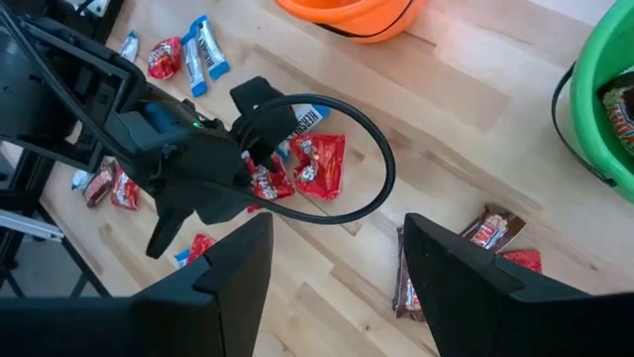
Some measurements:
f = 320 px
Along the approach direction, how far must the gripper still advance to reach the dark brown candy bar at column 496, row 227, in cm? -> To be level with the dark brown candy bar at column 496, row 227, the gripper must still advance 17.4 cm.
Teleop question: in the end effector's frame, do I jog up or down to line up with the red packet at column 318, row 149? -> For pointing at the red packet at column 318, row 149, the required vertical shift in the tool frame is down.
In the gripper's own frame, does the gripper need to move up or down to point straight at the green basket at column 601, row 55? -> To aim directly at the green basket at column 601, row 55, the end effector must shift, in its own frame, up.
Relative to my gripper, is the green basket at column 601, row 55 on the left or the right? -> From the hand's current position, the green basket at column 601, row 55 is to the right.
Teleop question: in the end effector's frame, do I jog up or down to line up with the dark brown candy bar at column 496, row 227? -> To aim directly at the dark brown candy bar at column 496, row 227, the end effector must shift, in its own frame, down.
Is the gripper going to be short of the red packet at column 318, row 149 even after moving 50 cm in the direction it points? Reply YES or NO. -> NO
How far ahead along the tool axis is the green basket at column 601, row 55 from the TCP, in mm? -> Along the tool axis, the green basket at column 601, row 55 sits beyond the tool tip by 121 mm.
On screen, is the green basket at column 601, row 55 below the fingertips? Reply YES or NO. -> NO.
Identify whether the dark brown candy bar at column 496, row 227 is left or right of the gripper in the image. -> The dark brown candy bar at column 496, row 227 is positioned to the gripper's right.
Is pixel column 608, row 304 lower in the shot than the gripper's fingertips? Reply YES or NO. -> YES.
